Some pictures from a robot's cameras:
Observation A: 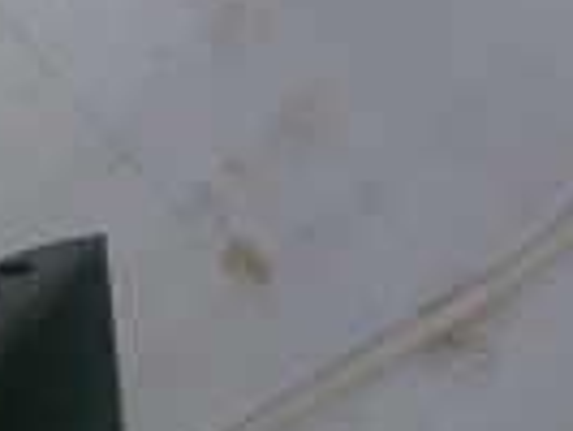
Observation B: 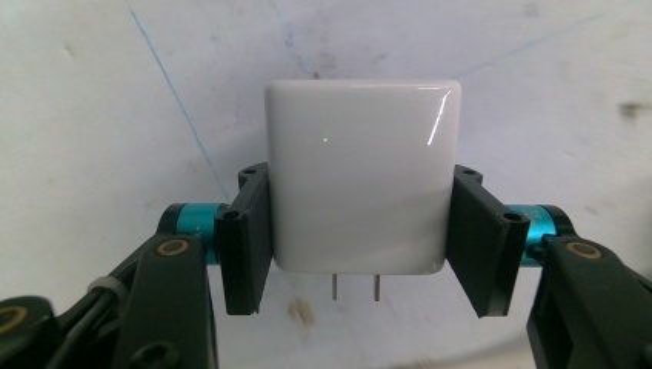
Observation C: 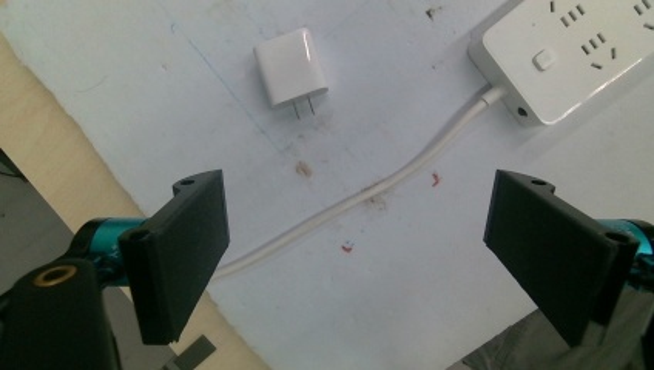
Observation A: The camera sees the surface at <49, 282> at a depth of 9 centimetres.
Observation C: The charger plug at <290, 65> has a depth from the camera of 26 centimetres.
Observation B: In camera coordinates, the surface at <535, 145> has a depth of 14 centimetres.
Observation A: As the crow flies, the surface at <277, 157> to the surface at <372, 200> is 3 centimetres.
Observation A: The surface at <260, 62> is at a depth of 28 centimetres.
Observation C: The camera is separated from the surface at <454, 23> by 28 centimetres.
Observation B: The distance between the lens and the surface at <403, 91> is 8 centimetres.
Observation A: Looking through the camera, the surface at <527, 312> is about 27 centimetres away.
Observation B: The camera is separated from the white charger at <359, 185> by 9 centimetres.
